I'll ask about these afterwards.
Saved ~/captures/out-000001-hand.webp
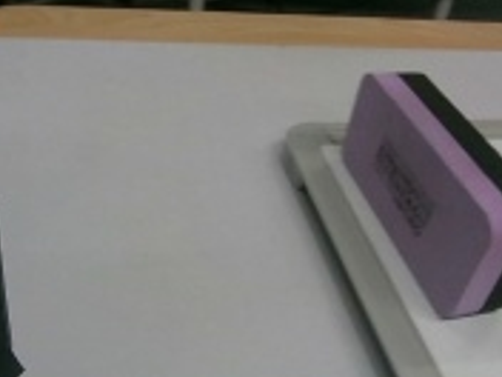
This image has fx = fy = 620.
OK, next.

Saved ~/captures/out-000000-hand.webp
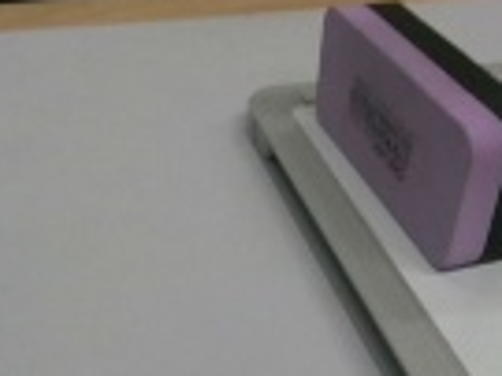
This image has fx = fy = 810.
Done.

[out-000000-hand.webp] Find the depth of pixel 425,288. 25.3cm
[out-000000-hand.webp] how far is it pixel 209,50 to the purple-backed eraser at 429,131 19.3cm
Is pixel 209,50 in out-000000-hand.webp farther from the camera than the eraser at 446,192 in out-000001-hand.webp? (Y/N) Y
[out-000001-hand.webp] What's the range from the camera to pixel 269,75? 39.3cm
